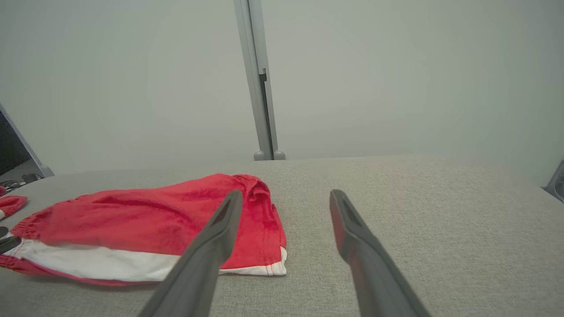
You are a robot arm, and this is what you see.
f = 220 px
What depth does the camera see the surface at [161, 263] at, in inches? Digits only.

8.0

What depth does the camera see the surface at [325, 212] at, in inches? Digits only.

10.9

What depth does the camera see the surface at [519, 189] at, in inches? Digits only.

11.6

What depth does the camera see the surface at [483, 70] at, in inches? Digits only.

22.2

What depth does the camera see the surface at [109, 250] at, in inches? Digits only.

8.2

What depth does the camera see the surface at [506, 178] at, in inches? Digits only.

12.6

